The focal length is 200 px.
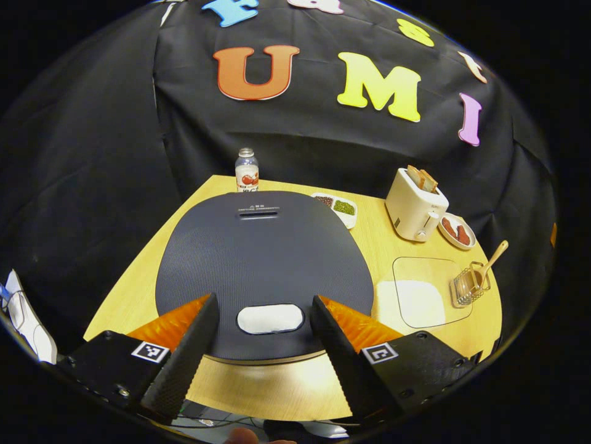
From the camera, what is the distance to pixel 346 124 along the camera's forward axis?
633 millimetres

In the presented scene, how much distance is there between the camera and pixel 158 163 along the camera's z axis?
2.160 feet

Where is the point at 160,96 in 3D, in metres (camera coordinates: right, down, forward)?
(-0.532, -0.602, 0.502)

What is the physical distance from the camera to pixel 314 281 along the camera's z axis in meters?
0.17

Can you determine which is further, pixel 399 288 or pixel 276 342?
pixel 399 288

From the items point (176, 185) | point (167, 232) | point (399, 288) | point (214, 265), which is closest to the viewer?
point (214, 265)

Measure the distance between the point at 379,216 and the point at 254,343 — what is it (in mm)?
565

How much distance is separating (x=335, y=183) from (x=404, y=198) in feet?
1.08

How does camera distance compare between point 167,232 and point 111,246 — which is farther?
point 111,246

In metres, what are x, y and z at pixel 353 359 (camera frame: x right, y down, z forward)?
(0.031, 0.074, 0.070)

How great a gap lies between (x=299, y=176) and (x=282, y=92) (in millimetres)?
384

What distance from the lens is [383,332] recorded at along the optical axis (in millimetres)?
92

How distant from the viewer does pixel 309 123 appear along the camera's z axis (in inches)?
25.13

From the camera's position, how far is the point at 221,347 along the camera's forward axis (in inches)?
4.48

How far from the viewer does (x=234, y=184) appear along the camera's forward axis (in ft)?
2.19

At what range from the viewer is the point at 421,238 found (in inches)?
19.14

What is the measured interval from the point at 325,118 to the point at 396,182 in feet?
1.18

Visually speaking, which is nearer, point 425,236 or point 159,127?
point 425,236

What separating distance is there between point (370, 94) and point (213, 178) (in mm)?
713

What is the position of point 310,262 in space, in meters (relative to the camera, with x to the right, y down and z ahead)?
(0.015, 0.045, 0.189)

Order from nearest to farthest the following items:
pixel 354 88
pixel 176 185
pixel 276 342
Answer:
pixel 276 342 < pixel 354 88 < pixel 176 185

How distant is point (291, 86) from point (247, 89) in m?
0.16

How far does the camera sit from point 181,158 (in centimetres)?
72.7
